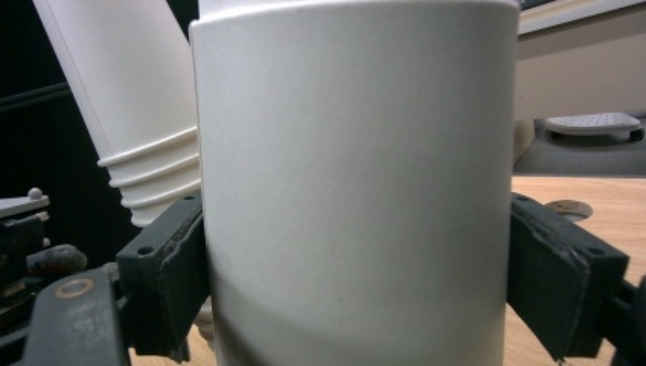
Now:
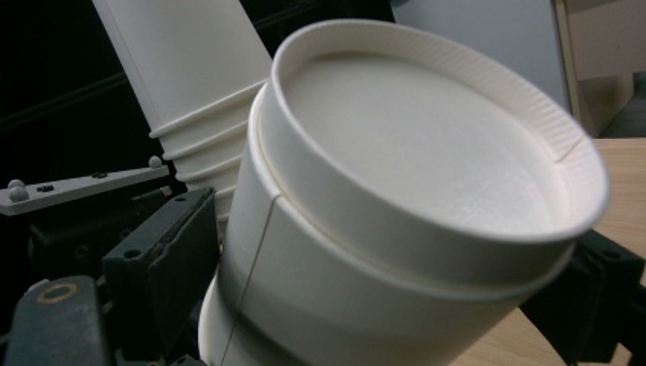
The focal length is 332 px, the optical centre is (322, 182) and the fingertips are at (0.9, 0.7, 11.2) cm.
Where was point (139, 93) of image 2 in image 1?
[90, 125]
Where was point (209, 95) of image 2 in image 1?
[159, 132]
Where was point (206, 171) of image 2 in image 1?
[157, 198]
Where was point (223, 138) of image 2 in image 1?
[173, 169]
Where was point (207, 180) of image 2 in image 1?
[155, 206]
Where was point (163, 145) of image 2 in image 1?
[112, 174]
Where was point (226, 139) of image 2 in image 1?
[176, 170]
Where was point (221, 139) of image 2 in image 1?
[172, 170]
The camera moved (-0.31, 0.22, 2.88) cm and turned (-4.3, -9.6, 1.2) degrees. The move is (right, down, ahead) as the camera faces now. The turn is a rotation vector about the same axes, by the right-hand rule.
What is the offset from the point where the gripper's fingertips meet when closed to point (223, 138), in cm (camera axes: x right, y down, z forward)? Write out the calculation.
In image 1: (173, 169)
Lens distortion: small, but the parallax is too slight for a reliable depth
Estimated depth: about 16.8 cm
Right of the camera = (x - centre x) * depth / focal length = (223 - 322) * 16.8 / 332 = -5.0 cm
Down from the camera = (y - centre y) * depth / focal length = (138 - 182) * 16.8 / 332 = -2.2 cm
Offset = (right, down, depth) - fingertips = (-5.0, -2.2, 16.8) - (0.9, 0.7, 11.2) = (-5.9, -2.9, 5.6) cm
Between the fingers? no
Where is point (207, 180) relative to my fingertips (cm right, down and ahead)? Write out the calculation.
In image 1: (155, 206)
Lens distortion: small, but the parallax is too slight for a reliable depth
Estimated depth: about 17.8 cm
Right of the camera = (x - centre x) * depth / focal length = (207 - 322) * 17.8 / 332 = -6.2 cm
Down from the camera = (y - centre y) * depth / focal length = (180 - 182) * 17.8 / 332 = -0.1 cm
Offset = (right, down, depth) - fingertips = (-6.2, -0.1, 17.8) - (0.9, 0.7, 11.2) = (-7.1, -0.8, 6.6) cm
Between the fingers? no
